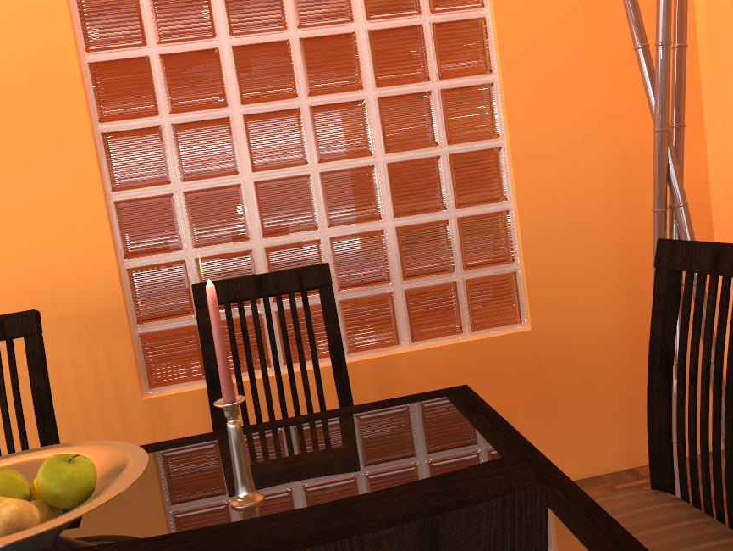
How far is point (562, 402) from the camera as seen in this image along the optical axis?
2168 millimetres

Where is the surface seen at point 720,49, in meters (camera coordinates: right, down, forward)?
(0.96, -0.61, 2.01)

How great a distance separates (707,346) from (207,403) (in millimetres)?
1342

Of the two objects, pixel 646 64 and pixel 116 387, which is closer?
pixel 646 64

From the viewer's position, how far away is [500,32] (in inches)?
79.9

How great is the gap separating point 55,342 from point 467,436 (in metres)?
1.29

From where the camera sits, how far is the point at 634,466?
222cm

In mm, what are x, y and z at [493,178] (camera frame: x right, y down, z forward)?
(354, -271, 2090)

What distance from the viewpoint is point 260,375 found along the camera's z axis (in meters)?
2.06

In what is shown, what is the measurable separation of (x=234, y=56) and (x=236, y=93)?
0.09m

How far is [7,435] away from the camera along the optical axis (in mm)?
1456

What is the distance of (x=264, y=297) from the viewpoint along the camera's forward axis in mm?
1532

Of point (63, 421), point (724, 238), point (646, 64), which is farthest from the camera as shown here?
point (724, 238)

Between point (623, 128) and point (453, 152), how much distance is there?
0.50m

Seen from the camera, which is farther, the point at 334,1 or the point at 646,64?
the point at 334,1

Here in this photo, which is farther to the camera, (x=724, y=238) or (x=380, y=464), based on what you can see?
(x=724, y=238)

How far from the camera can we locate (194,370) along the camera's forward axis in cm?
202

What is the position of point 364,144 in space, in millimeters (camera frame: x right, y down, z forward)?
(-5, -353, 2025)

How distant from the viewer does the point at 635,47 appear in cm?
183

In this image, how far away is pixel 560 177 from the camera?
210 cm

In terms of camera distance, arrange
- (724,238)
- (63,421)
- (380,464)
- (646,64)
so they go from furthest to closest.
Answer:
(724,238)
(63,421)
(646,64)
(380,464)

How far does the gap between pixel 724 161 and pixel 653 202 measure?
0.38 meters

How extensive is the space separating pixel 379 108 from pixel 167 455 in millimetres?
1160
